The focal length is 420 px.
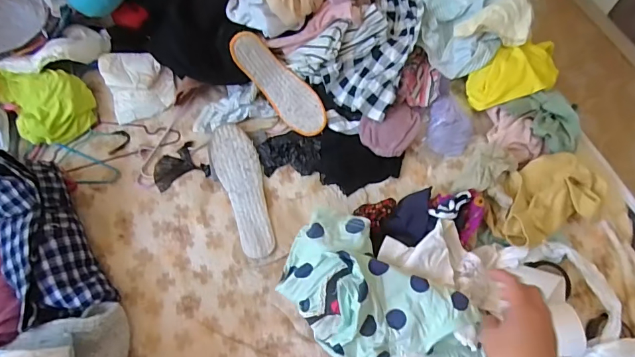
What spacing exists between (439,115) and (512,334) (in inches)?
16.11

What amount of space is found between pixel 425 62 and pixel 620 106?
35.74 inches

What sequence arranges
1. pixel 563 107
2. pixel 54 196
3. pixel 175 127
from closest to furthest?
1. pixel 54 196
2. pixel 563 107
3. pixel 175 127

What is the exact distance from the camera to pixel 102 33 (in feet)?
2.800

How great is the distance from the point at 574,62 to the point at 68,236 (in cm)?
149.5

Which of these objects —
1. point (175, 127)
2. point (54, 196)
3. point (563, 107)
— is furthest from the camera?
point (175, 127)

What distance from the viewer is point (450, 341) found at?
23.17 inches

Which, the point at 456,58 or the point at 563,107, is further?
the point at 456,58

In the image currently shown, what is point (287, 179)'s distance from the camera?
0.765 meters

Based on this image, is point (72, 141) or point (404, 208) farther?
point (72, 141)

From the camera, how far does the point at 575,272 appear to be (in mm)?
680

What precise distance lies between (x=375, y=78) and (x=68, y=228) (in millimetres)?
561

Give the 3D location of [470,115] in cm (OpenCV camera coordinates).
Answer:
(27.8, -11.4, 76.9)

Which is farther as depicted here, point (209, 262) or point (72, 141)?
point (72, 141)

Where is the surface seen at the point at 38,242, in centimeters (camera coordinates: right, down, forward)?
(-40.7, 9.3, 61.8)

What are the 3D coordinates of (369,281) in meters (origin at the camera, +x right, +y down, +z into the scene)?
(0.068, 0.134, 0.552)

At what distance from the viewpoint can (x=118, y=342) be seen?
0.630 metres

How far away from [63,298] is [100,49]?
0.475 meters

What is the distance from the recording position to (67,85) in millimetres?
780

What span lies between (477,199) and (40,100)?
2.530ft

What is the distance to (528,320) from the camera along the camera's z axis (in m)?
0.469

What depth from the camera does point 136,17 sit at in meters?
0.872

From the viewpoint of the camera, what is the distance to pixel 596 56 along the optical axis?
1.409 meters
